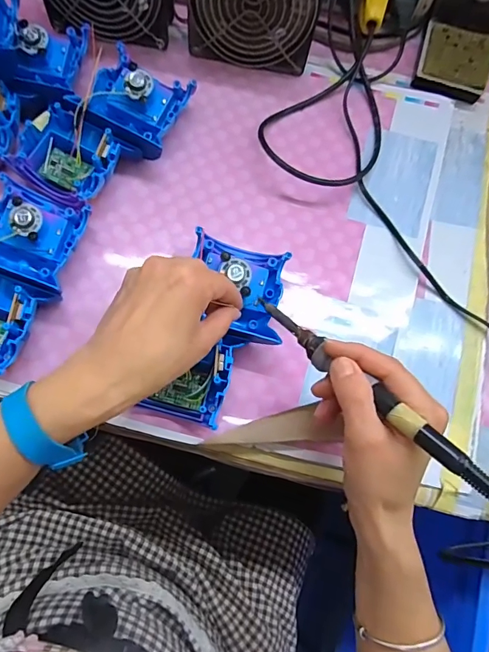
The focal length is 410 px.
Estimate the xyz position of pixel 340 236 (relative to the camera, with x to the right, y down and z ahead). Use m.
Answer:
(0.088, -0.081, 0.407)

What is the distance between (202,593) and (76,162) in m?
0.462

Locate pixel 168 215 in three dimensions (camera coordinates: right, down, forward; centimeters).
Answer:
(-7.3, -10.1, 39.5)

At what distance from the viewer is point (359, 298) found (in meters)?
0.386

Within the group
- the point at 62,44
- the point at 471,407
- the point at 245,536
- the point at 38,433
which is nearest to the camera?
the point at 38,433

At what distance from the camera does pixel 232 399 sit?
34.6cm

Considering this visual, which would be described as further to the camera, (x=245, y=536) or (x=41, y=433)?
(x=245, y=536)

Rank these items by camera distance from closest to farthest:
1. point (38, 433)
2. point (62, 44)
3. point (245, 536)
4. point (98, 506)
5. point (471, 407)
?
point (38, 433) → point (471, 407) → point (62, 44) → point (98, 506) → point (245, 536)

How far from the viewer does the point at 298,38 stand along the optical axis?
425 millimetres

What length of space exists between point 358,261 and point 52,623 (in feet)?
1.358

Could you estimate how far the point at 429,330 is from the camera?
1.263 ft

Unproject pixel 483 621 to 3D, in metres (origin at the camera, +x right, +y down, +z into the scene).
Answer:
(0.241, 0.301, 0.411)

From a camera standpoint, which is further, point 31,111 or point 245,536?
point 245,536

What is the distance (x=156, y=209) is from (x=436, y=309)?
0.894 ft

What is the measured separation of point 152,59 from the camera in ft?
1.464

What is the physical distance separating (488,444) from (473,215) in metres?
0.216

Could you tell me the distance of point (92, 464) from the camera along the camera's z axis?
0.483m

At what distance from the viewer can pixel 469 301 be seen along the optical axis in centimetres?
39.7

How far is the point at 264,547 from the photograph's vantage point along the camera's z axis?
1.671 feet

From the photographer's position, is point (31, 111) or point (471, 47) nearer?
point (31, 111)

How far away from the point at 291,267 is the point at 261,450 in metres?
0.167

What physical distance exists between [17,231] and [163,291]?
0.162m

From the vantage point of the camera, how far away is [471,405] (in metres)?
0.366
